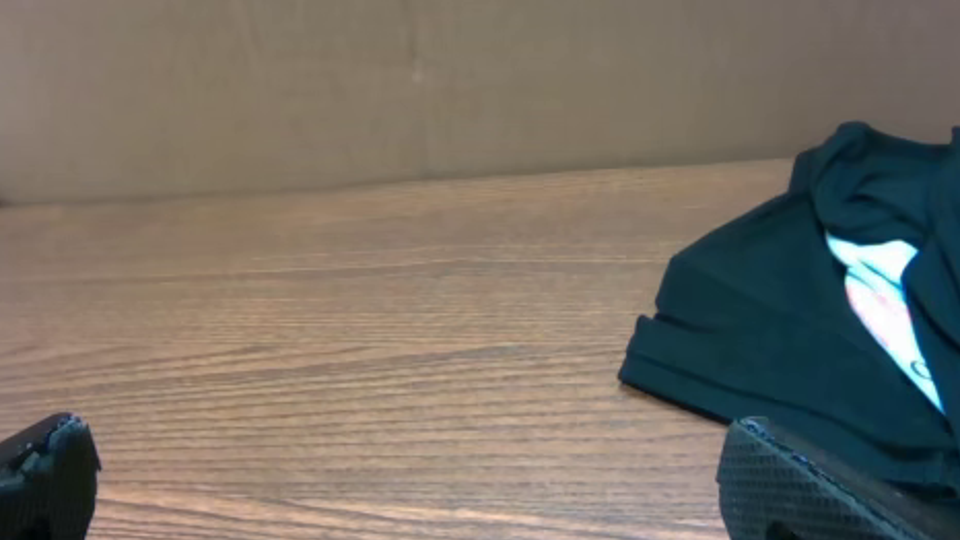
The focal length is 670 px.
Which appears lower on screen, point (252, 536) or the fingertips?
Point (252, 536) is lower in the frame.

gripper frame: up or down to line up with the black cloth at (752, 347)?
You'd move down.

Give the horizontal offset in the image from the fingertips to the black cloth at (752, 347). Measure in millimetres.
For the black cloth: 186 millimeters to the right.

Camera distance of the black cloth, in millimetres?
Depth: 359 millimeters.

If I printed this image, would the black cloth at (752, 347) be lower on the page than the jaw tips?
No.

